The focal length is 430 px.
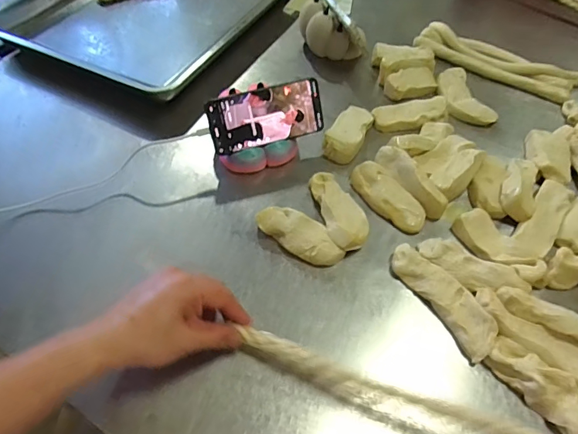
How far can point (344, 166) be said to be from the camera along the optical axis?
655mm

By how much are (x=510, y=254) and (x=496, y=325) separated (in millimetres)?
109

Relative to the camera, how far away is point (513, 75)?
760 mm

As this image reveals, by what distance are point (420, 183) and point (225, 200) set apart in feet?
0.859

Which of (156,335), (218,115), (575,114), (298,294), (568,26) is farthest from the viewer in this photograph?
(568,26)

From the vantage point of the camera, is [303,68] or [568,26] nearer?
[303,68]

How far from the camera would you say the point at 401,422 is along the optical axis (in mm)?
429

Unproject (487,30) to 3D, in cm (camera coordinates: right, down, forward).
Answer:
(42.5, -39.8, 92.3)

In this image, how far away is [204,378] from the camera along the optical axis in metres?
0.444

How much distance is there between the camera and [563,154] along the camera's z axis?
638 millimetres

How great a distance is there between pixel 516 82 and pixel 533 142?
153mm

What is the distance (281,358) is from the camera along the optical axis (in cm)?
43.1

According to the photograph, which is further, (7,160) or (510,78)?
(510,78)

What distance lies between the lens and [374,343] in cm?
48.6

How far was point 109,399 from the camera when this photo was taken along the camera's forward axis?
1.413ft

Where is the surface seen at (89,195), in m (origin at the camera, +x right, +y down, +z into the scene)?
(-0.268, -0.030, 0.579)

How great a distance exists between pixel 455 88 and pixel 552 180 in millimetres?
227

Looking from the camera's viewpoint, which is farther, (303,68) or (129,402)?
(303,68)

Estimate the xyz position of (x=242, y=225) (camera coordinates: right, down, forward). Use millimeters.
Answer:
(-60, 11, 565)

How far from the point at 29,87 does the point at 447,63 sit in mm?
712

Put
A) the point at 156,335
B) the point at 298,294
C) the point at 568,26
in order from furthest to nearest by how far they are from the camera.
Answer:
the point at 568,26 → the point at 298,294 → the point at 156,335

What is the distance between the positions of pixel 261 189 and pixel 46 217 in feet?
0.943

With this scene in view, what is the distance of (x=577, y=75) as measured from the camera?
0.746 meters
